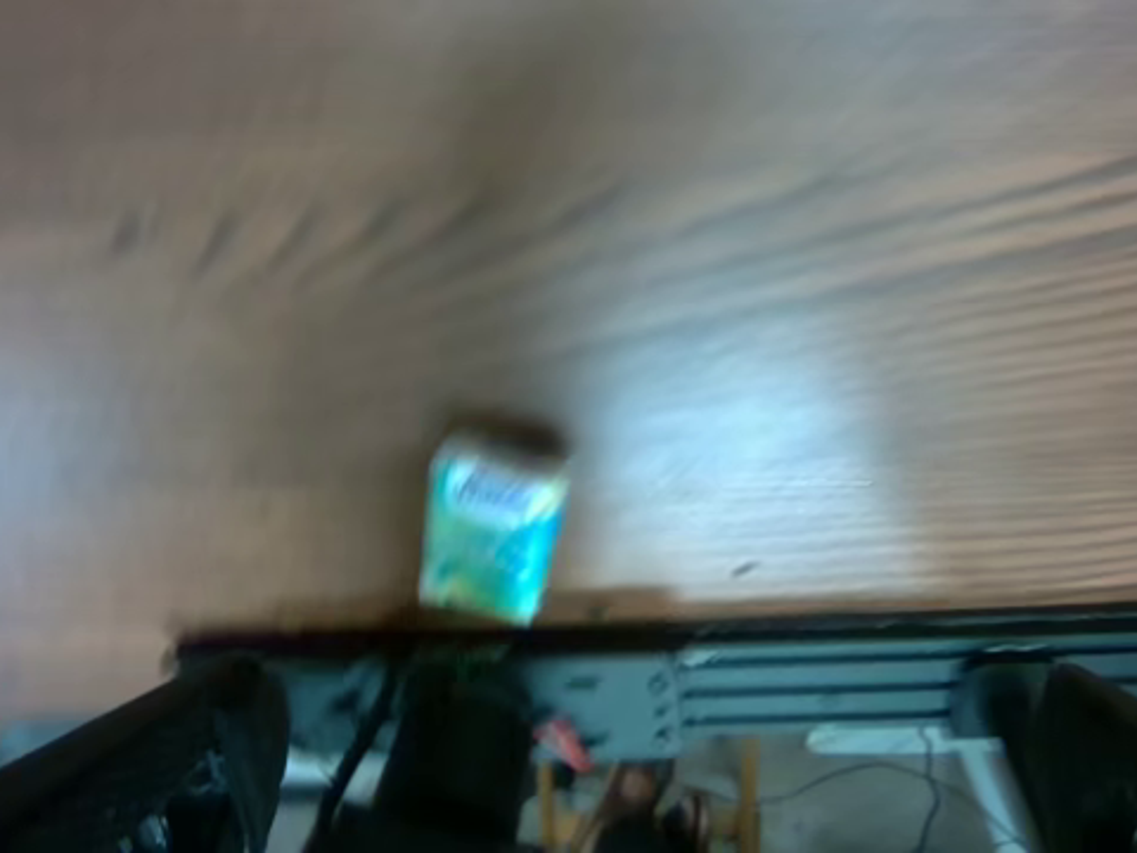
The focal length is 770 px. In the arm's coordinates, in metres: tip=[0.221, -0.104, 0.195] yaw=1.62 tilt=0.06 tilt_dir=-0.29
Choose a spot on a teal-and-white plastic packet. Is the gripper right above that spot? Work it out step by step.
Teal-and-white plastic packet: at (496, 501)
Going straight down, the gripper lands at: (661, 237)
Offset right in the picture ≈ -0.063 m
Offset up in the picture ≈ -0.100 m
Picture right, in the arm's axes = (cos(yaw), sin(yaw)) = (cos(1.62), sin(1.62)) = (-0.049, 0.999)
Picture up, in the arm's axes = (-sin(yaw), cos(yaw)) = (-0.999, -0.049)
Move = offset right × picture right + offset up × picture up = -0.063 × (-0.049, 0.999) + (-0.100) × (-0.999, -0.049) = (0.103, -0.058) m
Goal = tip + move = (0.221, -0.104) + (0.103, -0.058) = (0.324, -0.162) m
Length of the move = √(0.103² + (-0.058)²) = 0.118 m
Lined up (within 0.02 m)? 0.118 ≥ 0.02, so no
